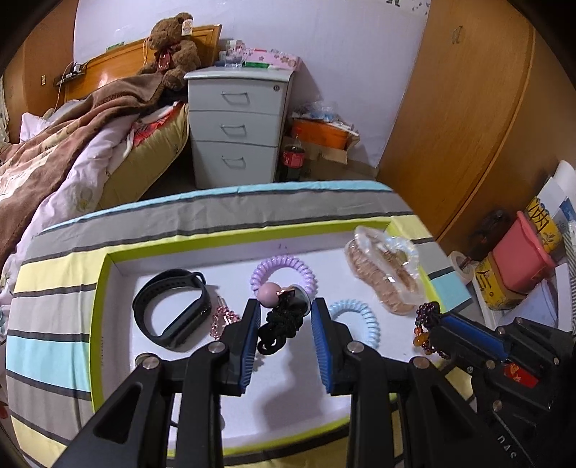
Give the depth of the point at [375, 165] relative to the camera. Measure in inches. approximately 51.2 inches
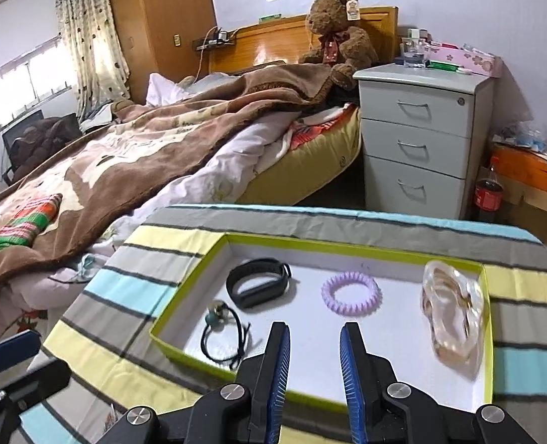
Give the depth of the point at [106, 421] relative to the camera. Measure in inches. approximately 8.3 inches
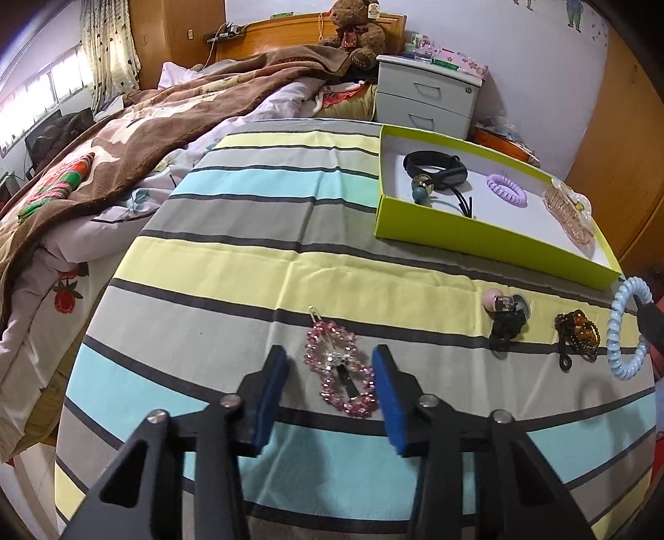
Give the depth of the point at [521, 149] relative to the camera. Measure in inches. approximately 31.3 inches
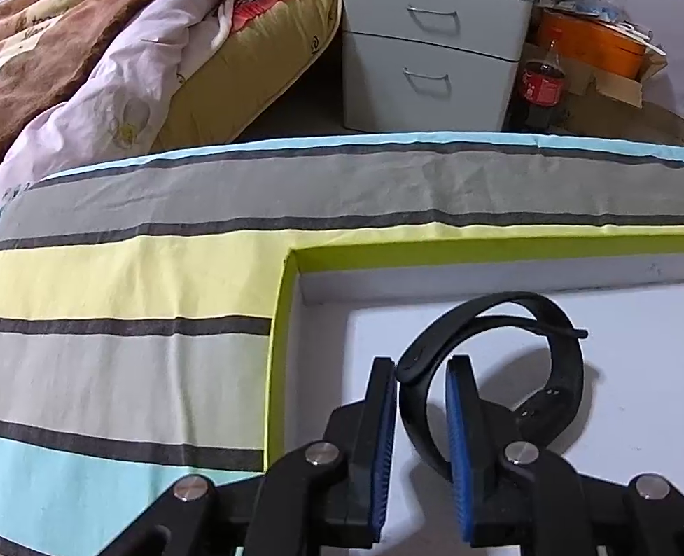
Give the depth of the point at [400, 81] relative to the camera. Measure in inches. approximately 34.8 inches
